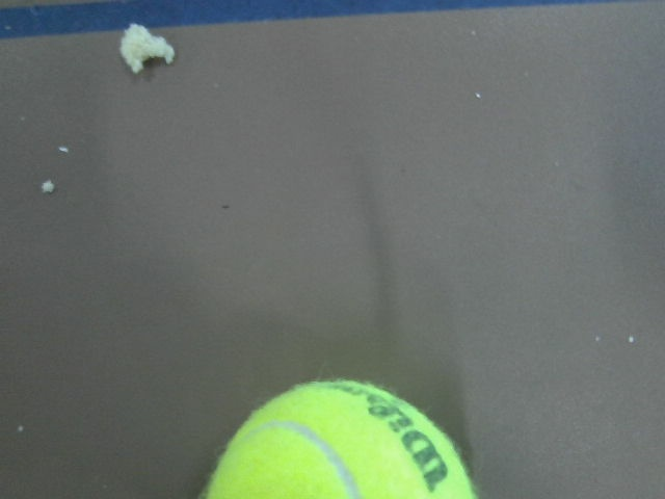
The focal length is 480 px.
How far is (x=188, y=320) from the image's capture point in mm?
158

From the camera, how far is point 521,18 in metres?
0.16

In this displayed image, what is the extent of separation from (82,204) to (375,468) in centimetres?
12.2

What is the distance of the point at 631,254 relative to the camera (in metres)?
0.16

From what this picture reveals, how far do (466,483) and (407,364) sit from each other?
4.4 centimetres

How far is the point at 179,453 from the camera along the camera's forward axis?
0.16m

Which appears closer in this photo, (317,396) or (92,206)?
(317,396)

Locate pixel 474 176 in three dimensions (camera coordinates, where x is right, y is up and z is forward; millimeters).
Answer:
(47, 25, 161)

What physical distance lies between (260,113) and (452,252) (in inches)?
3.09

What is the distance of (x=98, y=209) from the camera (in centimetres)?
15.8

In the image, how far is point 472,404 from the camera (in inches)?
6.31

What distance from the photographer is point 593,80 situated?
162 millimetres

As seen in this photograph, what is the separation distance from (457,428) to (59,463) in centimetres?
13.1

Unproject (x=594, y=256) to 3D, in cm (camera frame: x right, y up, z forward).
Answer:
(8.8, -0.2, 16.2)

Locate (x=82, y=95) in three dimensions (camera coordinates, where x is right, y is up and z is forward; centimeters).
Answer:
(-8.2, 5.1, 15.8)

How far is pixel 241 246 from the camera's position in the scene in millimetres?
159

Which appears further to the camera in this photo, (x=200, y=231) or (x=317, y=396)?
(x=200, y=231)

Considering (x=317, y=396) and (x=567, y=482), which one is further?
(x=567, y=482)

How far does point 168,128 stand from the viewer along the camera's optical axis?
159 mm

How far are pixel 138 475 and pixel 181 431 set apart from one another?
0.065 feet

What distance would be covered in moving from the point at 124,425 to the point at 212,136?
0.10 metres
